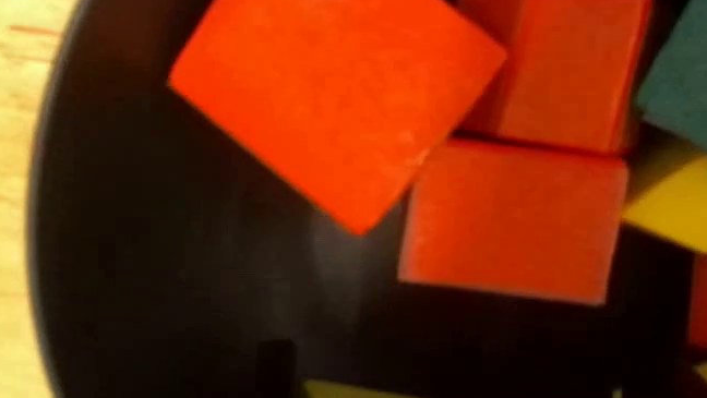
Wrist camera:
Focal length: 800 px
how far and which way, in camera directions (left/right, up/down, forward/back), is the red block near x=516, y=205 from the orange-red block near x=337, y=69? Right 1.2 in, down 0.8 in and forward 0.4 in
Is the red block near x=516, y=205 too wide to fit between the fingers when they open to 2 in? Nope
